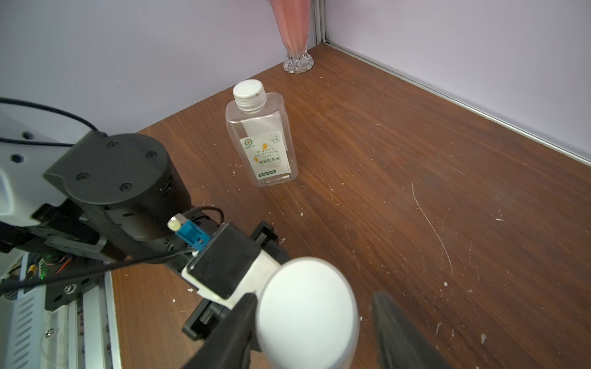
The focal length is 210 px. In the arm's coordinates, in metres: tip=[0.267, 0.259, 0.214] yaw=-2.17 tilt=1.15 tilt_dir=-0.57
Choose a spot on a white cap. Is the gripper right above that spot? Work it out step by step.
White cap: at (249, 94)
Where the gripper would land: (307, 303)
Gap right in the picture ≈ -0.074 m
Gap up in the picture ≈ 0.225 m
Picture right, in the arm's axes = (cos(yaw), sin(yaw)) = (cos(-2.17), sin(-2.17)) = (-0.564, -0.826)
Picture up, in the arm's axes = (-sin(yaw), cos(yaw)) = (0.826, -0.564)
Move = gap right × picture right + gap up × picture up = -0.074 × (-0.564, -0.826) + 0.225 × (0.826, -0.564) = (0.228, -0.066) m
New position = tip + move = (0.267, 0.259) + (0.228, -0.066) = (0.495, 0.193) m
Distance to move = √(0.228² + (-0.066)²) = 0.237 m
Lined up (within 0.02 m)? 0.237 ≥ 0.02, so no
